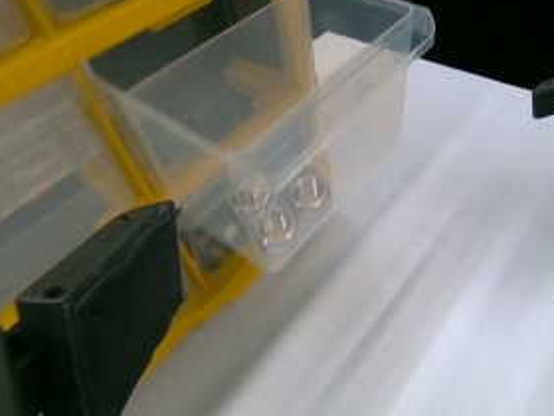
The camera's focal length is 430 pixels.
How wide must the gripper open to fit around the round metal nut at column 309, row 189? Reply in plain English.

Side to side, the width of the round metal nut at column 309, row 189 is about 1.6 cm.

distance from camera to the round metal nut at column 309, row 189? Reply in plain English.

The round metal nut at column 309, row 189 lies at roughly 20.3 cm from the camera.

